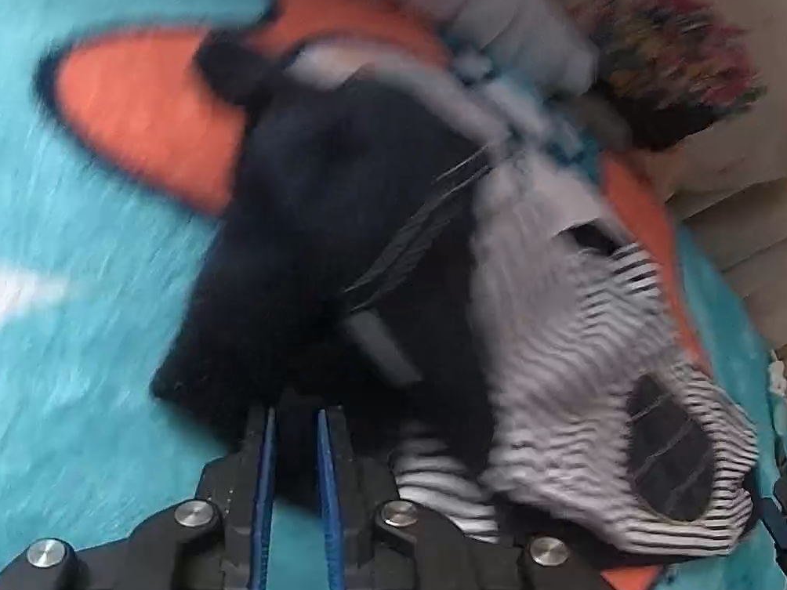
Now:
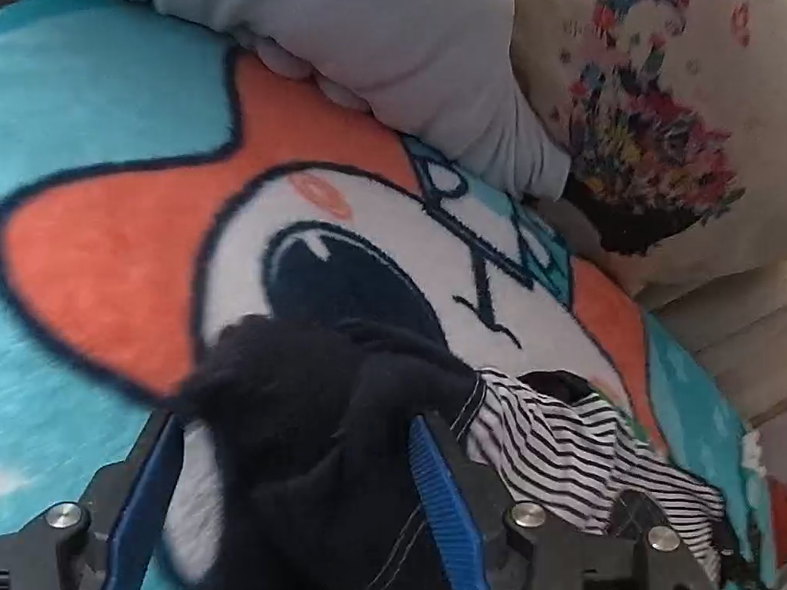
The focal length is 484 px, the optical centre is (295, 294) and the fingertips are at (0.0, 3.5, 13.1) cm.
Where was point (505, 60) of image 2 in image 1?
out of view
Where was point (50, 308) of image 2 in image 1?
[102, 133]
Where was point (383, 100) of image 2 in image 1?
out of view
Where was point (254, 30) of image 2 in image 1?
out of view
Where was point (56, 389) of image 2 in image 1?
[107, 201]
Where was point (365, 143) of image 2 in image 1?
[398, 25]
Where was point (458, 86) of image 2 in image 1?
out of view
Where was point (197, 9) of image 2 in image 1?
out of view
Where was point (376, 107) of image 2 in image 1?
out of view
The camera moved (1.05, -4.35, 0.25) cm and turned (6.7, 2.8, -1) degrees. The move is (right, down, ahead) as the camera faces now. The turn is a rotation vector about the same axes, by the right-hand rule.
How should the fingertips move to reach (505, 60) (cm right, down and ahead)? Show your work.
Same point in image 1: out of view, so can't triangulate
Depth by eye ≈ 26.4 cm
Right of the camera ≈ 13.5 cm
Down from the camera ≈ -15.0 cm
Offset = (right, down, depth) - fingertips = (13.5, -15.0, 26.4) - (0.0, 3.5, 13.1) = (13.5, -18.5, 13.3) cm
Is that point where the fingertips would close? no
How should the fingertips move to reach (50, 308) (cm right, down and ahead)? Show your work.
Same point in image 1: (102, 133)
Lens distortion: too large to triangulate
Depth by eye ≈ 14.9 cm
Right of the camera ≈ -8.3 cm
Down from the camera ≈ 0.5 cm
Offset = (right, down, depth) - fingertips = (-8.3, 0.5, 14.9) - (0.0, 3.5, 13.1) = (-8.3, -3.0, 1.8) cm
Is that point where the fingertips would close? no
